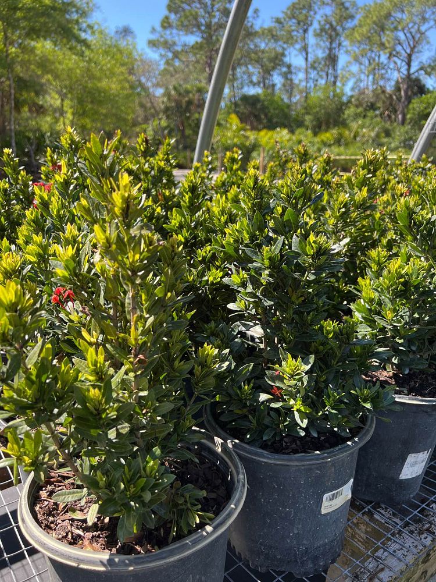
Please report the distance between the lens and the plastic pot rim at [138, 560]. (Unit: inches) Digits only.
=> 28.7
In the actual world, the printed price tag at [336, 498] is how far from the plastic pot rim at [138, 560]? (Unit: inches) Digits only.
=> 14.5
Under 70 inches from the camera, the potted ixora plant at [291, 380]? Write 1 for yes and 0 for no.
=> 1
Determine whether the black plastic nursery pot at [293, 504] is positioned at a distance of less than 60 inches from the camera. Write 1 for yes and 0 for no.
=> 1
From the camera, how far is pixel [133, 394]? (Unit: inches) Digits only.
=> 29.4
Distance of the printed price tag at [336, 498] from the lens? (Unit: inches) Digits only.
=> 38.1
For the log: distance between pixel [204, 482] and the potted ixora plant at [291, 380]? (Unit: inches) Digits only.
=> 7.6
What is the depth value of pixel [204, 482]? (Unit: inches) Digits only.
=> 35.2
